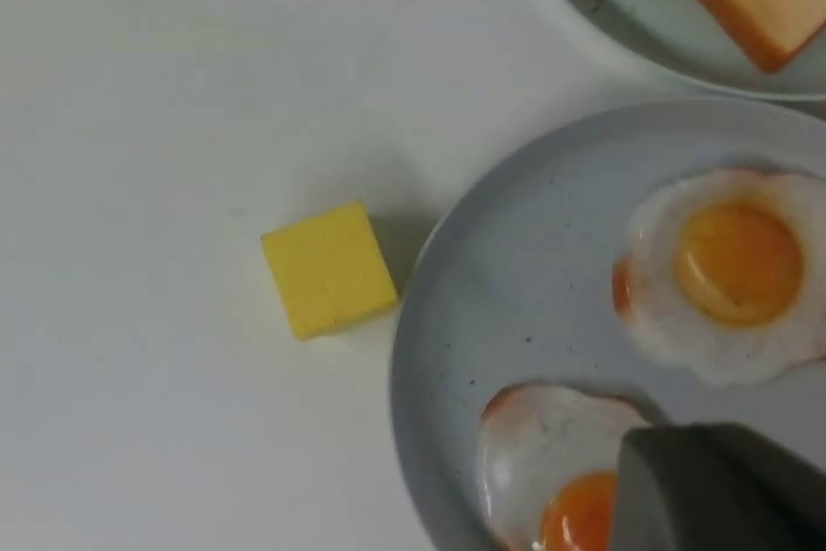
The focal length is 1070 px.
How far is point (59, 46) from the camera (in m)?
0.41
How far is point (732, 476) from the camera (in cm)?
9.7
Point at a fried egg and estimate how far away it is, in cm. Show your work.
Position in the image: (764, 270)
Edges: (726, 169), (791, 366)
Size in pixels = sqrt((791 - 726)^2 + (366 - 169)^2) = 207 px
Physical size: about 6.7 cm
Depth = focal length * physical size / size in pixels = 1070 * 6.7 / 207 = 34.6 cm
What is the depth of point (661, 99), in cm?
35.1
